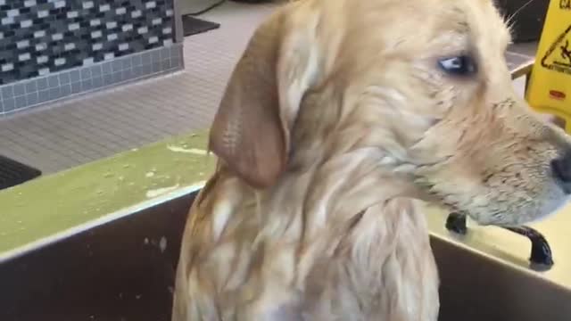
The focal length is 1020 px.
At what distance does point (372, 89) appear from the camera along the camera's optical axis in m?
0.71

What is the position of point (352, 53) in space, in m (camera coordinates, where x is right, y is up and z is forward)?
(0.05, 0.07, 0.70)

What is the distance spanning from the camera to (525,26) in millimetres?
2014

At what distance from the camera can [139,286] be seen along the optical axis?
1.01 m

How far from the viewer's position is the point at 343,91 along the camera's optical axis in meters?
0.71

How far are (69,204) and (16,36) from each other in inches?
29.1

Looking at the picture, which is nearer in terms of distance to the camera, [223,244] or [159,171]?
[223,244]

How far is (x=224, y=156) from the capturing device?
0.69 meters

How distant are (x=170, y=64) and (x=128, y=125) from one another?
28cm

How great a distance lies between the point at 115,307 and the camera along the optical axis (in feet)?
3.29

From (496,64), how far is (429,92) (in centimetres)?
5

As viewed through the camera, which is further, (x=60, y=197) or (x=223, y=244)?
(x=60, y=197)

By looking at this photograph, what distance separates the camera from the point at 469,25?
706mm

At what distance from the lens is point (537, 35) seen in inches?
79.0

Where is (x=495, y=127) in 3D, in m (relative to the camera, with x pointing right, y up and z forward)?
(0.15, 0.02, 0.72)

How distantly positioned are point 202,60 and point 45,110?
370mm

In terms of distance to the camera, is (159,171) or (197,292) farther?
(159,171)

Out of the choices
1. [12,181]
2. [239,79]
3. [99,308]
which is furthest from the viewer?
[12,181]

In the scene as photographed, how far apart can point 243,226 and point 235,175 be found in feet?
0.17

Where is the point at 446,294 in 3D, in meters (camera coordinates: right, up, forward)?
(0.15, -0.13, 0.98)

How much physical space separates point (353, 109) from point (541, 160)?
0.14 m

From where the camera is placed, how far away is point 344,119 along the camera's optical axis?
72cm

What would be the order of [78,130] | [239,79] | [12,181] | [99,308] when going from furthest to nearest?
[78,130], [12,181], [99,308], [239,79]
